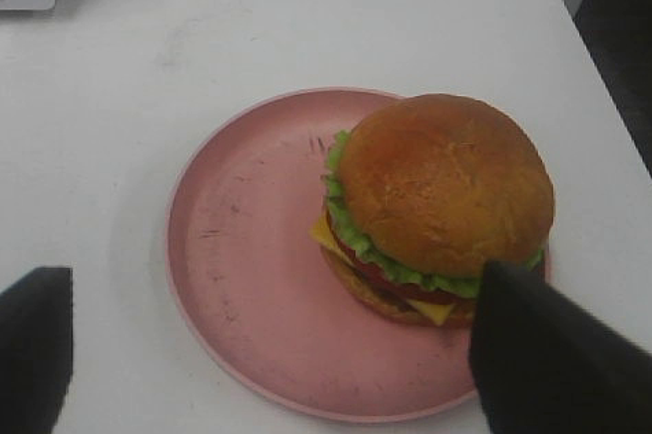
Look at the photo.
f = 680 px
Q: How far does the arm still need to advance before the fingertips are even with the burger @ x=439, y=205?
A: 0.165 metres.
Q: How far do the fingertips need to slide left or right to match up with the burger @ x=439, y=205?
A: Right by 0.075 metres.
